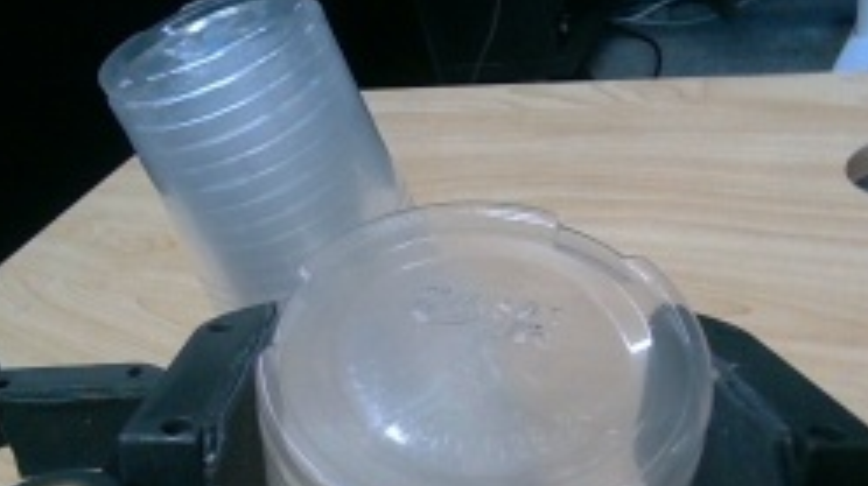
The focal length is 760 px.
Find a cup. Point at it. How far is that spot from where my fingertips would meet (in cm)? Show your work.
Where the fingertips would meet: pixel (447, 375), depth ≈ 11.2 cm
Cup: pixel (484, 375), depth ≈ 8.5 cm
Forward = object depth - fingertip depth = 8.5 - 11.2 = -2.7 cm
Right of the fingertips ≈ 0.2 cm
Down from the fingertips ≈ -0.2 cm
Straight-line distance = sqrt(forward^2 + right^2 + down^2) = sqrt((-2.7)^2 + 0.2^2 + (-0.2)^2) = 2.7 cm
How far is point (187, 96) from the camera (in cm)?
15.5
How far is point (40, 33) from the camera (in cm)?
108.3
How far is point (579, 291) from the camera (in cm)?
9.1
